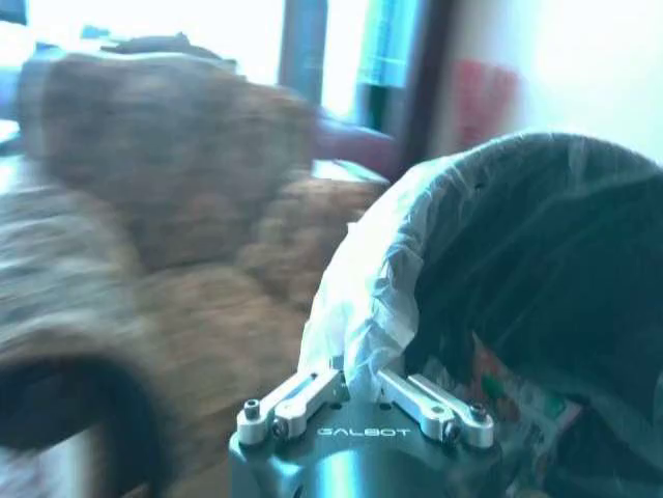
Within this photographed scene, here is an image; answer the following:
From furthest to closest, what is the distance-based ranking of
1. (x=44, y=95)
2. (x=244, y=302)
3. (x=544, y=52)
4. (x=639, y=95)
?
(x=544, y=52) → (x=639, y=95) → (x=244, y=302) → (x=44, y=95)

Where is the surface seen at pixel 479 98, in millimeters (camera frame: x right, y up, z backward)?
(930, 741, -2179)

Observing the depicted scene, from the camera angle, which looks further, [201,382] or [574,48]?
[574,48]

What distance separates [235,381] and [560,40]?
2111mm

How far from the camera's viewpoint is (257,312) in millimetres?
1041

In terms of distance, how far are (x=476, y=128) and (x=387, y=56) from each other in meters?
0.681

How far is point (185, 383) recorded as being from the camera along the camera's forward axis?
0.778 m

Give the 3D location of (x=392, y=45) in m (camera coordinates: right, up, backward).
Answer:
(0.370, 1.010, -2.208)

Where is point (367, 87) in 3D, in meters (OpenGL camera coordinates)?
(0.225, 0.872, -2.409)

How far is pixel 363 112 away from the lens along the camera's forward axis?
2433 mm

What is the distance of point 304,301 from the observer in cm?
108.7

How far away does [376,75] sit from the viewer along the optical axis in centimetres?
232.6

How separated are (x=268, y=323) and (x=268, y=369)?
0.151m

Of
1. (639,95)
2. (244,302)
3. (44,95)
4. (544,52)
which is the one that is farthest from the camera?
(544,52)

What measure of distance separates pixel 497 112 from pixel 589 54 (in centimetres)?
49.2

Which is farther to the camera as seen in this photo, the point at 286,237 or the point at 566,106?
the point at 566,106

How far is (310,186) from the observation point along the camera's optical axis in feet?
3.982

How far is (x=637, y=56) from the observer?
1.622 m

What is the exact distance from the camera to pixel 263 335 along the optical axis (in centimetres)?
97.4

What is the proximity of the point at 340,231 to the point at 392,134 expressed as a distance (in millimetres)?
1254

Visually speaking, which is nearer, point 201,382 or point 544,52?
point 201,382

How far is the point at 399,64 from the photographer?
215.6 cm

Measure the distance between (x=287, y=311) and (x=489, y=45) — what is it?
1.910 metres
